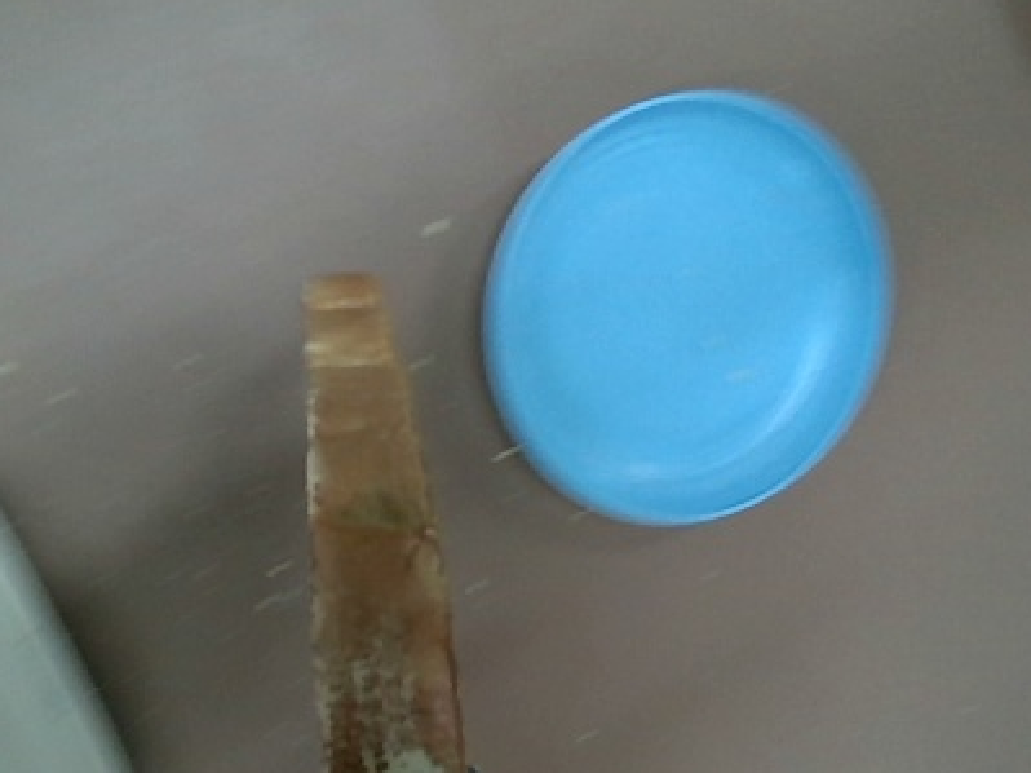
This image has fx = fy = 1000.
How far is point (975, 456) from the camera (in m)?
0.550
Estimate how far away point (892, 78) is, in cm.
49.1
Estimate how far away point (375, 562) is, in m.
0.125
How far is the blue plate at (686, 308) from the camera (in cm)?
46.7
